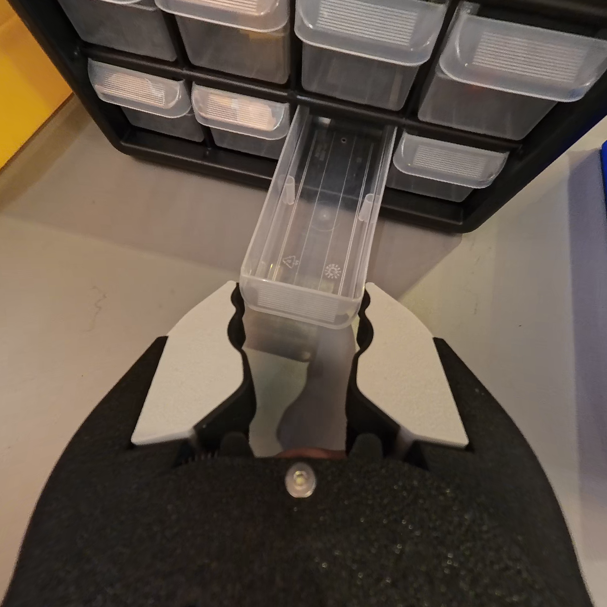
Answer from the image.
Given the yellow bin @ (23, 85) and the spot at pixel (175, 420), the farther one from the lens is the yellow bin @ (23, 85).
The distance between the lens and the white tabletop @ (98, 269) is 167 millimeters.
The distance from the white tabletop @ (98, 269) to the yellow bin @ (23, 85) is 151 millimeters.
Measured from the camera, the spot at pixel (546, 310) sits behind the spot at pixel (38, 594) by 131 millimeters.
